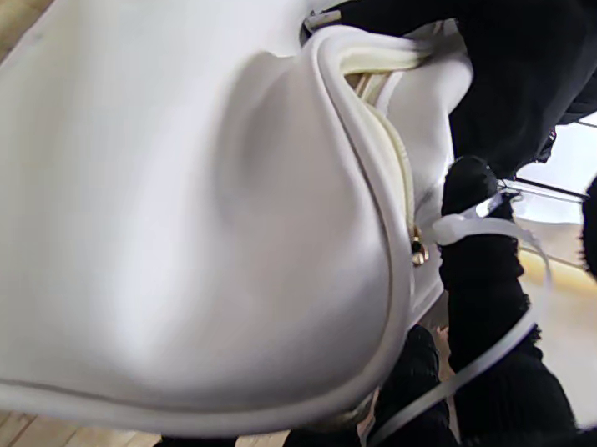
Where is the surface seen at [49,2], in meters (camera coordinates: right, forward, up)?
(-0.079, 0.164, 0.072)

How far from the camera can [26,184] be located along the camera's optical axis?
121mm

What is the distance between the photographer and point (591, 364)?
67.8 centimetres

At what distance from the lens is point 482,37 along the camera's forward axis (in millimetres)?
181

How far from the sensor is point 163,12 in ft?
0.53

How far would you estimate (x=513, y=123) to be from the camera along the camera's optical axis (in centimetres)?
18.0

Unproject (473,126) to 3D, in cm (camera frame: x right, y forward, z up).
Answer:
(7.4, 18.3, 4.1)

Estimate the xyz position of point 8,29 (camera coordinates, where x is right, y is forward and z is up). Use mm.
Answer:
(-87, 157, 60)

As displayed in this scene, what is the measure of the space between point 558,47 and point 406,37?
64 mm

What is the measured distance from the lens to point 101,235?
4.54 inches

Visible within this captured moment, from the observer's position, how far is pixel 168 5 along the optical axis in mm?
163

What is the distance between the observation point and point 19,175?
12.2cm

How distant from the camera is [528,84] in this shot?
0.18m
